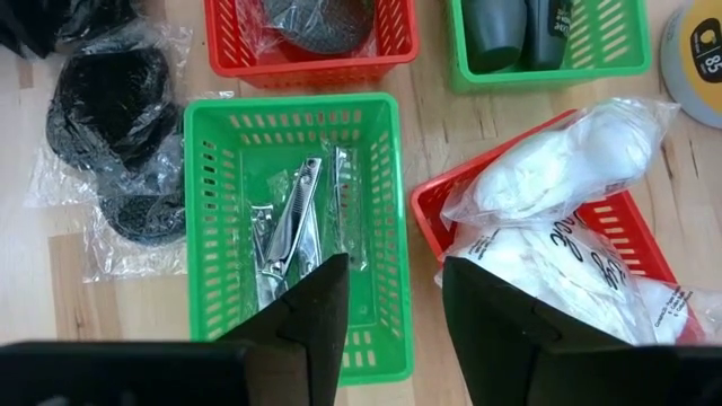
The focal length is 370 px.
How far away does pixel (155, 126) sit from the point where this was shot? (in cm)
23.3 centimetres
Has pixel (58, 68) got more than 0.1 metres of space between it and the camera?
Yep
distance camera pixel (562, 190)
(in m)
0.162 metres
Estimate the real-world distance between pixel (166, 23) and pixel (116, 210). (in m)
0.132 metres
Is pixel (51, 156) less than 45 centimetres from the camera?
Yep
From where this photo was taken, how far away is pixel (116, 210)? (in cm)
23.1 centimetres
